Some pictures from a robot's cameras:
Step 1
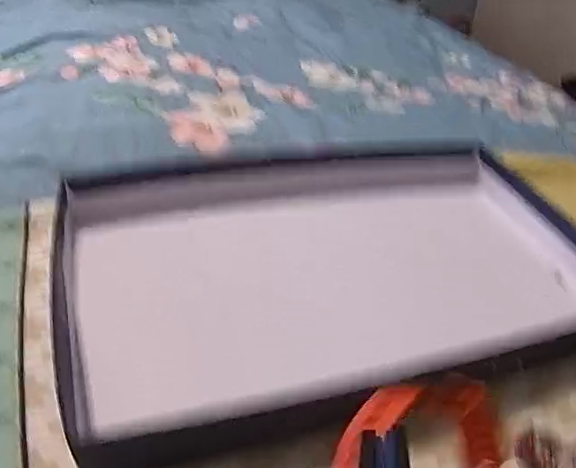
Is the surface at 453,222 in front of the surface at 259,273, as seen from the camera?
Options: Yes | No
No
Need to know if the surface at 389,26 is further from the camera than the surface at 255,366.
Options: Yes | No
Yes
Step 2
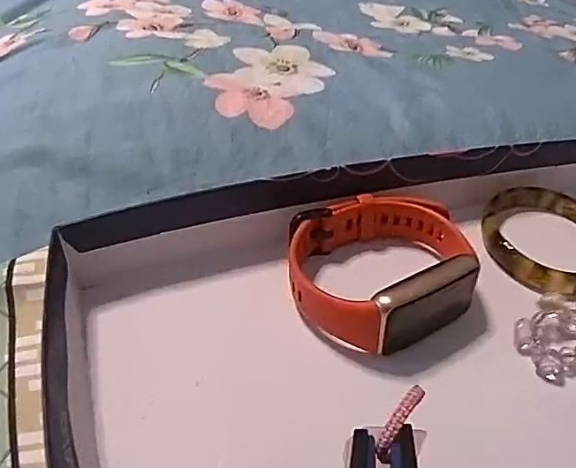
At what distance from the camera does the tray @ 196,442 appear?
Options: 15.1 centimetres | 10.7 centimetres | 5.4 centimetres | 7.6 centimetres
15.1 centimetres
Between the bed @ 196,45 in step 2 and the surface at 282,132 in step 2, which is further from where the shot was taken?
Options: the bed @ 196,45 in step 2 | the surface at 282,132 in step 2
the bed @ 196,45 in step 2
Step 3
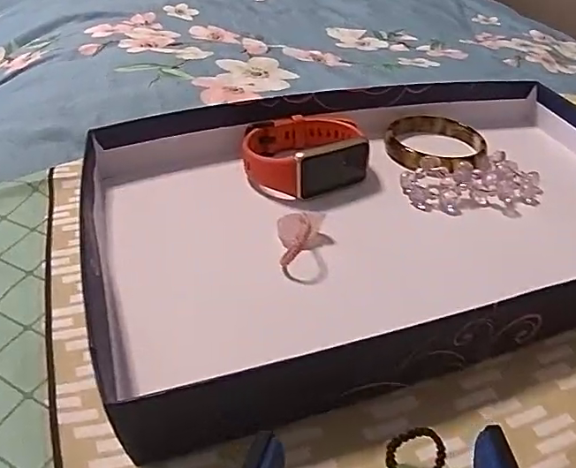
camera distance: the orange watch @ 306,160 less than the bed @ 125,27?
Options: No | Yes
Yes
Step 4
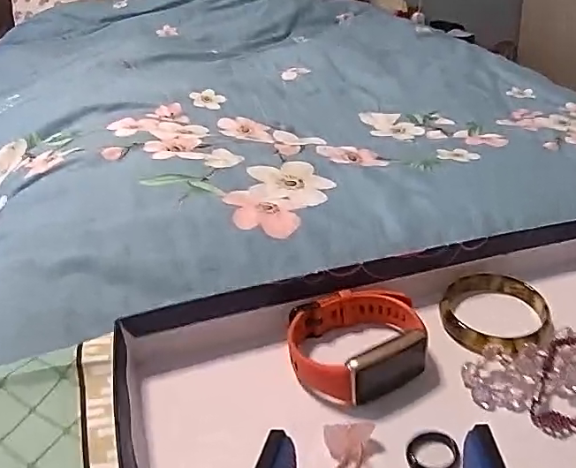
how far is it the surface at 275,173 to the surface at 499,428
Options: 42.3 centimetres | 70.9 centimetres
42.3 centimetres
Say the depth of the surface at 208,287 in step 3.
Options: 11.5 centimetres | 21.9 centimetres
21.9 centimetres
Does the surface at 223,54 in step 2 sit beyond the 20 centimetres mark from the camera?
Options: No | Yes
Yes
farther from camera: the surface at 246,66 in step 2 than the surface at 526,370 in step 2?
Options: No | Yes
Yes
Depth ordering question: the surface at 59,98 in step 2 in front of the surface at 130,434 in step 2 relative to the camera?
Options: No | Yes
No
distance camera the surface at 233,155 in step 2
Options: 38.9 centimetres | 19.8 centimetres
38.9 centimetres
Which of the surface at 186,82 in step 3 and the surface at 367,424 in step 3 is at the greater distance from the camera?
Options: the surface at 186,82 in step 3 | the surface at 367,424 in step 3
the surface at 186,82 in step 3
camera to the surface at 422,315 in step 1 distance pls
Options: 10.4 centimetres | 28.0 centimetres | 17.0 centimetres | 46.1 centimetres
28.0 centimetres
